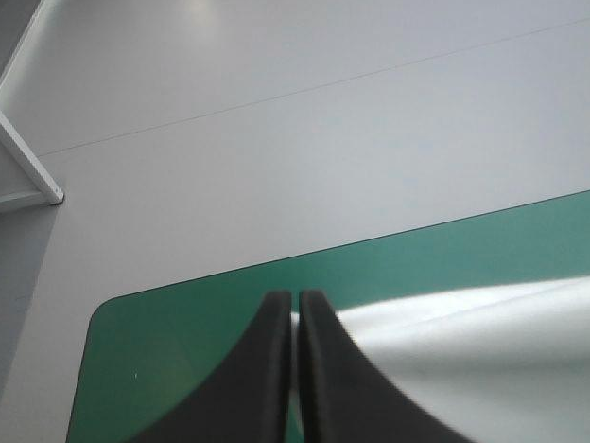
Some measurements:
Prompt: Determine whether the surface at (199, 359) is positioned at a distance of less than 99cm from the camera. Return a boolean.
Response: true

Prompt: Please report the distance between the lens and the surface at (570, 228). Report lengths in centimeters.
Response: roughly 60.5cm

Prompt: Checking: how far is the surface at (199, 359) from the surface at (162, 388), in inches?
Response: roughly 2.1in

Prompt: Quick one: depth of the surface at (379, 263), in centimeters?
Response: roughly 62.2cm

